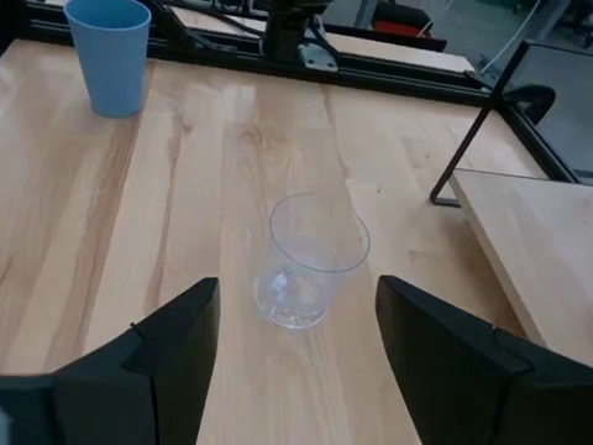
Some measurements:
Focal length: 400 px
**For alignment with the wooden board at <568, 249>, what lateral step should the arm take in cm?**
28.1 right

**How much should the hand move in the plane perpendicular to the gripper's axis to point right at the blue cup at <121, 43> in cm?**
14.3 left, 8.4 up

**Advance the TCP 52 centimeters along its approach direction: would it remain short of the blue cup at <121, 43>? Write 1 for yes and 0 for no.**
0

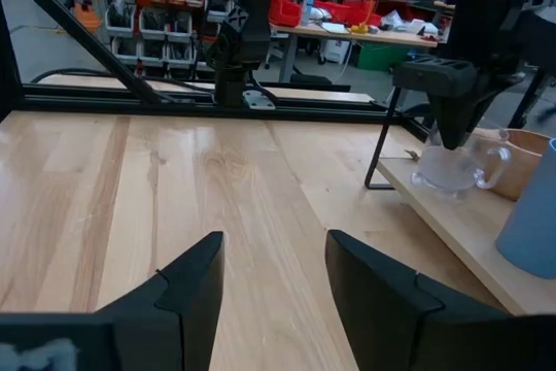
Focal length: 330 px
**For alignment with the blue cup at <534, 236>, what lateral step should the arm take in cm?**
24.1 right

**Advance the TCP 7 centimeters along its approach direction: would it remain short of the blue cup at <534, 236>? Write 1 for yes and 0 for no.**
1

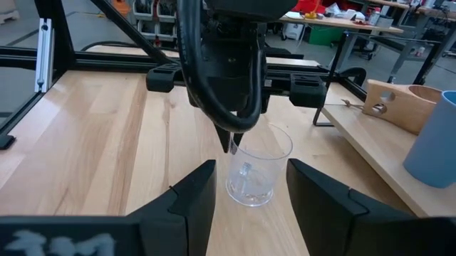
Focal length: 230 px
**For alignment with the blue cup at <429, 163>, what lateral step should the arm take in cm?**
24.1 right

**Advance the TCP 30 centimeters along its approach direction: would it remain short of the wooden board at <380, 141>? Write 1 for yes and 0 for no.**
0

